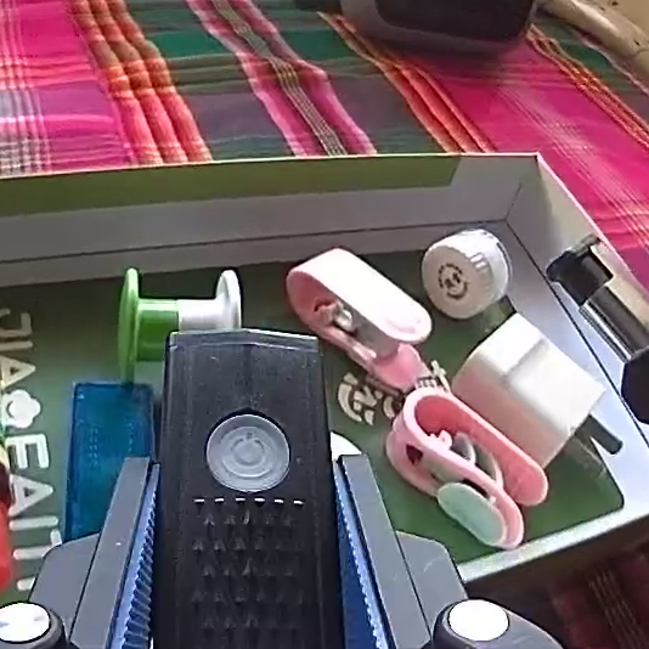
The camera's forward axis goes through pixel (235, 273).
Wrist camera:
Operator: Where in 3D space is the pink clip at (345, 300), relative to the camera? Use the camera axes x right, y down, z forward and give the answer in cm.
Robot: (3.2, 0.5, 22.0)
